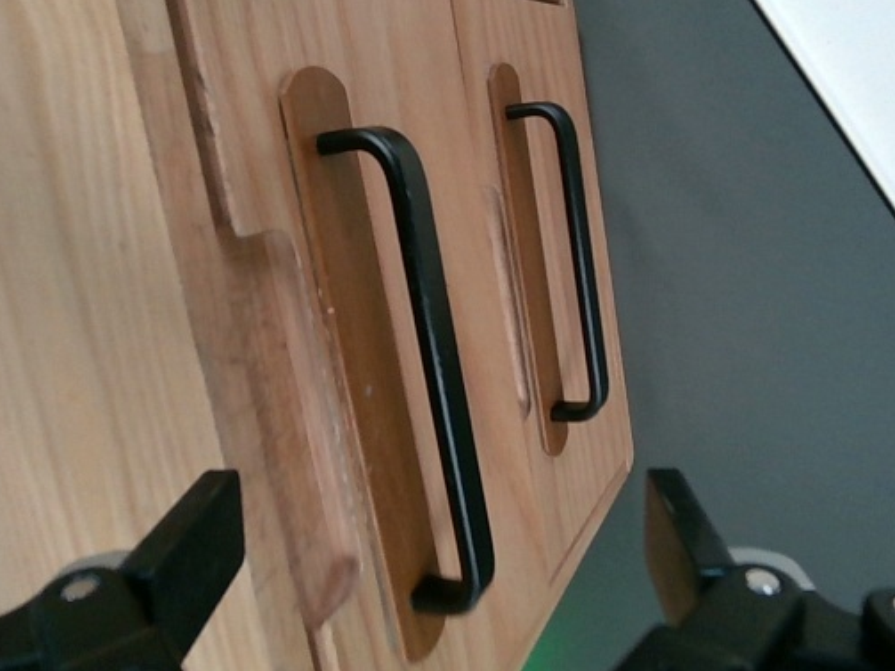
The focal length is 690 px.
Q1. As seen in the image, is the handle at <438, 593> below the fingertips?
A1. Yes.

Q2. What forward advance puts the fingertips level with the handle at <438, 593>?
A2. Approx. 7.6 cm.

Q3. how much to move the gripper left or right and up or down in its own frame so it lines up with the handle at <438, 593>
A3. 0.5 cm left / 8.0 cm down.

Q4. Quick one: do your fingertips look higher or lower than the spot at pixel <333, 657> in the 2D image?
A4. Higher.

